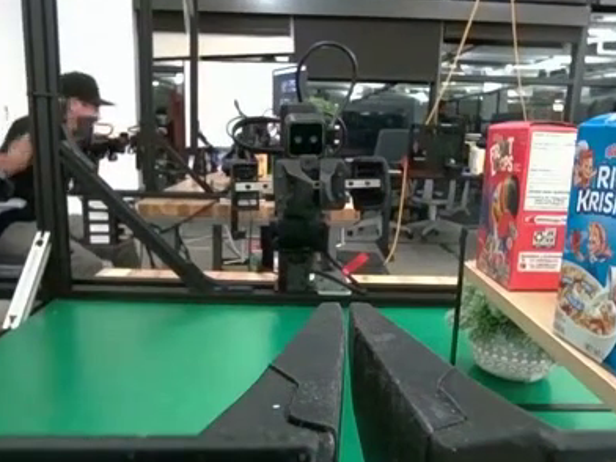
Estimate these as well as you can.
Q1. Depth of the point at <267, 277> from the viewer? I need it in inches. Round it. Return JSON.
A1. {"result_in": 33}

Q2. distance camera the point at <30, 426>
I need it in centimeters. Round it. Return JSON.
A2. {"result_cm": 44}

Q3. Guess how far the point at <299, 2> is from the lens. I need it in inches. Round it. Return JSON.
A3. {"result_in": 163}

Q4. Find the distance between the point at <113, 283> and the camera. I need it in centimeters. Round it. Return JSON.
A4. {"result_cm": 84}

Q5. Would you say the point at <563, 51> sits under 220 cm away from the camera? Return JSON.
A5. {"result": false}

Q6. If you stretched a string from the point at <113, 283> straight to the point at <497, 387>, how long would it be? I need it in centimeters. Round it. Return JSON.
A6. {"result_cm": 60}

